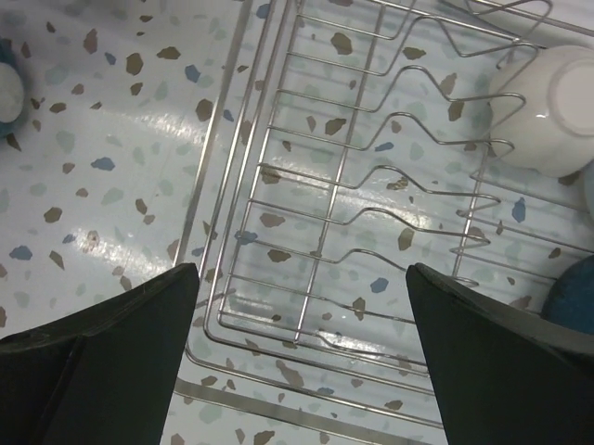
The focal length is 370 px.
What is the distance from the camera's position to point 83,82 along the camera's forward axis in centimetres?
30.4

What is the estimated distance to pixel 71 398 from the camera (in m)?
0.072

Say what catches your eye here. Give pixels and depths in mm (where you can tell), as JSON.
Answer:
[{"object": "round white ceramic bowl", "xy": [552, 111], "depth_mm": 243}, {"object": "rectangular silver wire dish rack", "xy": [371, 213]}, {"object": "teal-blue ceramic bowl", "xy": [571, 297], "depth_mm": 266}]

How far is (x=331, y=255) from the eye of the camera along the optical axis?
0.310 metres

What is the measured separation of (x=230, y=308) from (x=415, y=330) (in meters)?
0.159

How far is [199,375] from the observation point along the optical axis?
1.014 ft

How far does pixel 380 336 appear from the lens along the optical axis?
0.312m

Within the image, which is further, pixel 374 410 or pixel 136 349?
pixel 374 410

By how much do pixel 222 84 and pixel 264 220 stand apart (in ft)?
0.392

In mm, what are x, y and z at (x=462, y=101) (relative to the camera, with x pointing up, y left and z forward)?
(110, -137, 314)

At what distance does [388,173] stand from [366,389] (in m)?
0.186

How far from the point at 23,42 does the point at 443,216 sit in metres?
0.383

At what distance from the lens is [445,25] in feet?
1.014

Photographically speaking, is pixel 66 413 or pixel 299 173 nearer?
pixel 66 413

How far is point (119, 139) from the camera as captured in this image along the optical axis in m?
0.305

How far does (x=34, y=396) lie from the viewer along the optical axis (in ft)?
0.206

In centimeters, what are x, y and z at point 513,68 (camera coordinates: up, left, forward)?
(11.8, -15.4, 26.5)

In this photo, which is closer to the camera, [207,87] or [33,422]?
[33,422]
